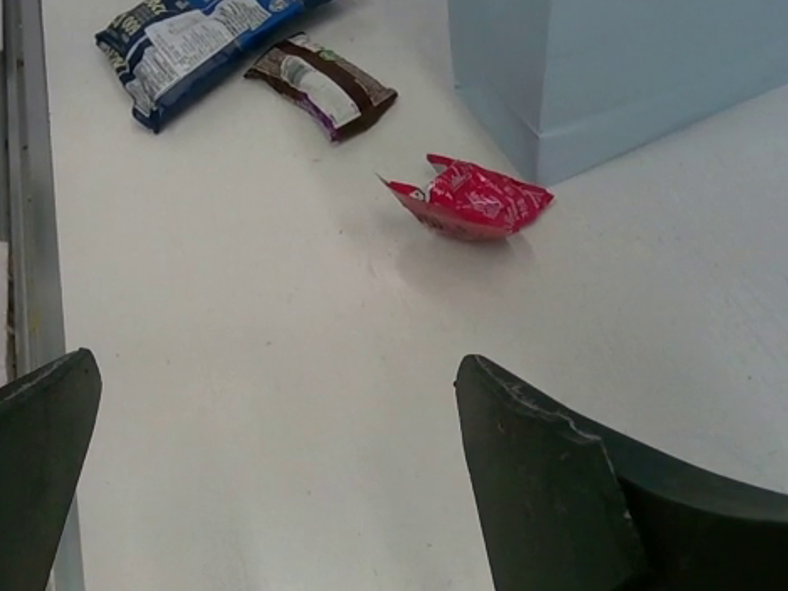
The chip bag at column 469, row 202 is located 26.3 centimetres from the end effector's fingertips.
The forward distance from the fingertips along the gripper's pointing direction to the blue pouch at column 182, row 39 is 40.5 centimetres.
The off-center distance of the blue pouch at column 182, row 39 from the gripper centerline is 9.4 centimetres to the left.
